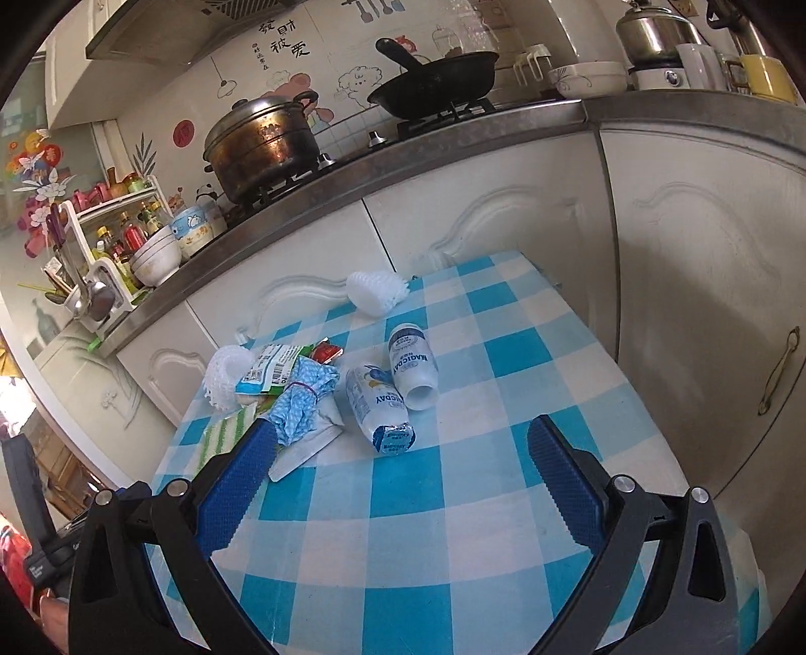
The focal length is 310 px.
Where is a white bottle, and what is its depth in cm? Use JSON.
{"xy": [376, 403], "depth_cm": 23.7}
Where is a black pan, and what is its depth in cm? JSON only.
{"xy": [426, 89], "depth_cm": 46.5}
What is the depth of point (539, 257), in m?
0.492
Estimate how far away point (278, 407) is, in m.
0.245
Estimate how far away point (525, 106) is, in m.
0.342
